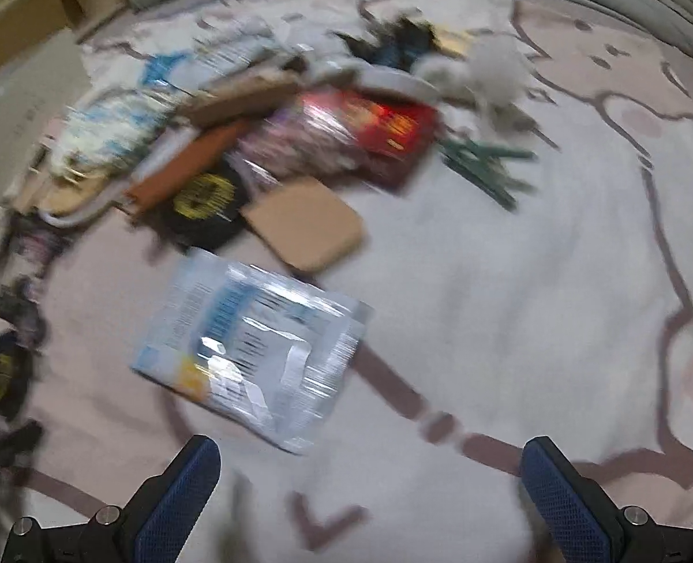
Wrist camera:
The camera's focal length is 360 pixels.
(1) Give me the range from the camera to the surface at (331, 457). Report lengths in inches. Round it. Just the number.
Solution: 5
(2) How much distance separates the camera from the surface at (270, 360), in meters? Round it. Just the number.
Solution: 0.15
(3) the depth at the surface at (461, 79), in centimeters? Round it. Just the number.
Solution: 20
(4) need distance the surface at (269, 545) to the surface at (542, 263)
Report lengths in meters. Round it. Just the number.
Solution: 0.18
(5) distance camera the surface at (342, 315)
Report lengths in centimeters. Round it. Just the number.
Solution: 15
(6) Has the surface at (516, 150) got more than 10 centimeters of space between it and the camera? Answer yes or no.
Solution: yes
